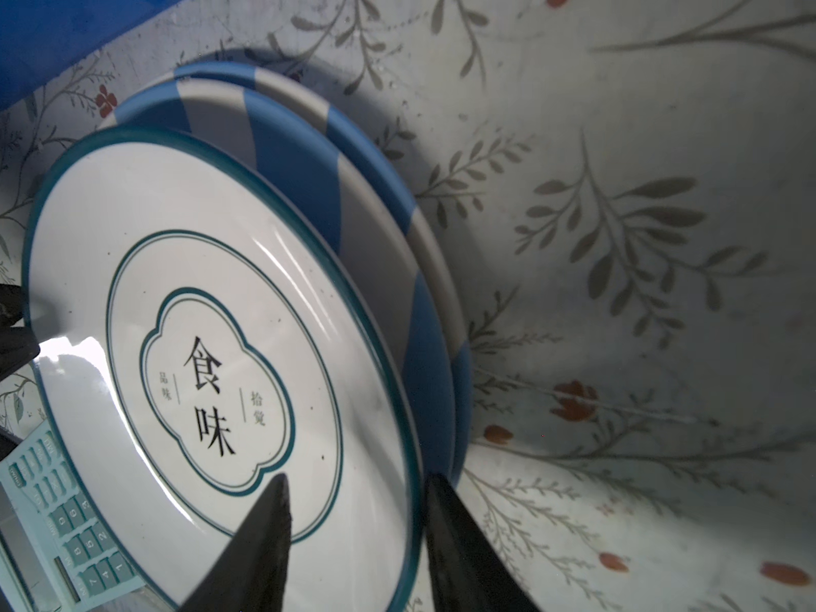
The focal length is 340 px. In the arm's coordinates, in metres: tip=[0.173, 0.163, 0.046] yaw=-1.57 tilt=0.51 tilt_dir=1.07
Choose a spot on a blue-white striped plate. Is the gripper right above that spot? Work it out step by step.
Blue-white striped plate: pixel (260, 79)
Where the gripper would land: (371, 469)
Gap right in the picture ~ -0.042 m
Gap up in the picture ~ 0.108 m
Picture right, in the arm's axes = (cos(yaw), sin(yaw)) = (cos(-1.57), sin(-1.57)) = (0.001, -1.000)
Picture up, in the arm's axes = (-sin(yaw), cos(yaw)) = (1.000, 0.001)
Move = gap right * picture right + gap up * picture up = -0.042 * (0.001, -1.000) + 0.108 * (1.000, 0.001) = (0.108, 0.042) m
New position = tip + move = (0.173, 0.163) + (0.108, 0.042) = (0.281, 0.205) m
Length of the move = sqrt(0.108**2 + 0.042**2) = 0.116 m
Lined up (within 0.02 m)? 0.116 >= 0.02, so no
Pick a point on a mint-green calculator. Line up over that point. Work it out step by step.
Mint-green calculator: pixel (59, 564)
Where the gripper would land: (371, 469)
Gap right in the picture ~ -0.243 m
Gap up in the picture ~ -0.157 m
Picture right, in the arm's axes = (cos(yaw), sin(yaw)) = (cos(-1.57), sin(-1.57)) = (0.001, -1.000)
Picture up, in the arm's axes = (-sin(yaw), cos(yaw)) = (1.000, 0.001)
Move = gap right * picture right + gap up * picture up = -0.243 * (0.001, -1.000) + (-0.157) * (1.000, 0.001) = (-0.157, 0.243) m
New position = tip + move = (0.173, 0.163) + (-0.157, 0.243) = (0.016, 0.406) m
Length of the move = sqrt((-0.157)**2 + 0.243**2) = 0.289 m
Lined up before the move (within 0.02 m)? 0.289 >= 0.02, so no
